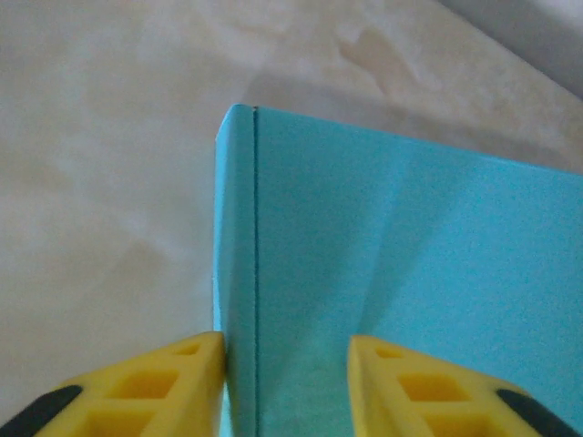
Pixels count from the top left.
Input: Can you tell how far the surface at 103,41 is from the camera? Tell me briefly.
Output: Maybe 11.2 cm.
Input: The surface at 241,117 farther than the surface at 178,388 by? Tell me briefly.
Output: About 2.7 cm further away.
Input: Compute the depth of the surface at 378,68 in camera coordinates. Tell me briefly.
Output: That's 16.3 cm.
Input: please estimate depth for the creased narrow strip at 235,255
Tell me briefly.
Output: About 8.4 cm.
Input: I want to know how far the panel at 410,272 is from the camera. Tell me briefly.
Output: Somewhere near 10.3 cm.
